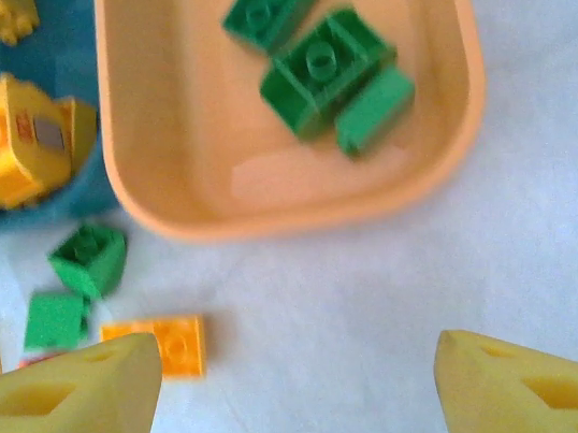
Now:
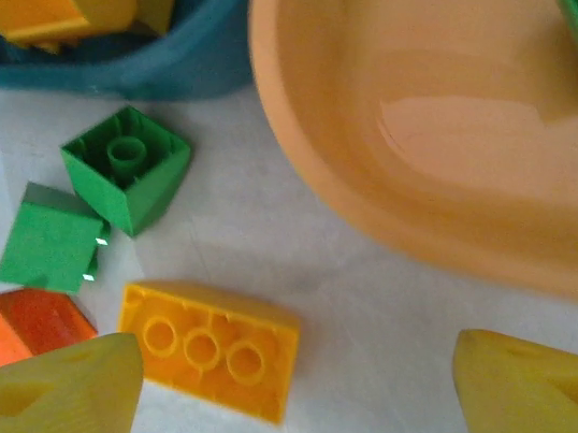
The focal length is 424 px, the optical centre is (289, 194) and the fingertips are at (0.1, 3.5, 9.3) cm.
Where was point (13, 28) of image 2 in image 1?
[6, 197]
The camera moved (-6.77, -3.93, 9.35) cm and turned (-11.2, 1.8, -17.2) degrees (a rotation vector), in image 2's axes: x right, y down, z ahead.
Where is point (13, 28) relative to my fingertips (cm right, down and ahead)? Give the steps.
Same point in image 1: (6, 197)
Lens distortion: small, but there's too little parallax to triangulate reliably
Depth ≈ 12.1 cm
Right of the camera = (x - centre x) · depth / focal length = (13 - 289) · 12.1 / 424 = -7.9 cm
Down from the camera = (y - centre y) · depth / focal length = (28 - 194) · 12.1 / 424 = -4.7 cm
Offset = (right, down, depth) - fingertips = (-7.9, -4.7, 12.1) - (0.1, 3.5, 9.3) = (-8.0, -8.2, 2.8) cm
If I closed now, would that point be between the fingertips? no
